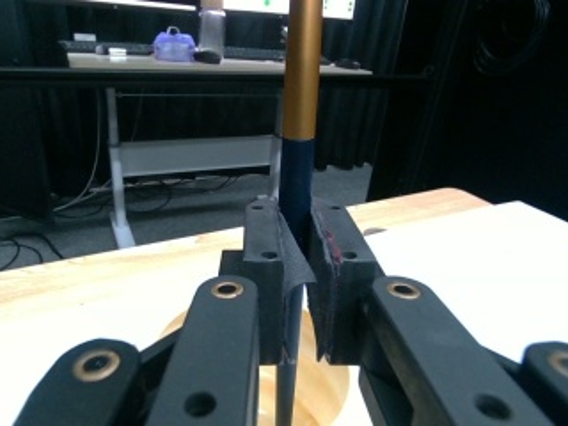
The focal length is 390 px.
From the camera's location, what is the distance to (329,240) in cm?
9.0

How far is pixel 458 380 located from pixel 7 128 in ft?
5.097

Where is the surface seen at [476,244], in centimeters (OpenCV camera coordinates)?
(22.2, 3.6, 46.3)

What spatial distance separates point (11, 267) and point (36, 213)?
9.40 inches

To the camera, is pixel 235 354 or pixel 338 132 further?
pixel 338 132

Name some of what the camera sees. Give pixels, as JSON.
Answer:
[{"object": "cream holder", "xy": [322, 373]}]

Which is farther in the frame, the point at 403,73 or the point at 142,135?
the point at 142,135

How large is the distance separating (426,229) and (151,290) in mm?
327

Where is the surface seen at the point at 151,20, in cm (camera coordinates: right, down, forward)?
(-49.9, -72.6, 141.1)

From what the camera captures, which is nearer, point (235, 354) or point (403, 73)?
point (235, 354)

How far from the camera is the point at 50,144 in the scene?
1.578 meters

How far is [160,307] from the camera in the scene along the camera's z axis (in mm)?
304

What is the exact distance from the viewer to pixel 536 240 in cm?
48.7

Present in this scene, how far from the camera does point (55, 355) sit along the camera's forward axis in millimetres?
249

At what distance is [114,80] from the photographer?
884 mm

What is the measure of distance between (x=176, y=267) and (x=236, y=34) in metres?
1.458

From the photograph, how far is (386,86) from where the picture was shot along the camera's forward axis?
1322mm

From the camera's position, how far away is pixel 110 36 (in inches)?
53.81
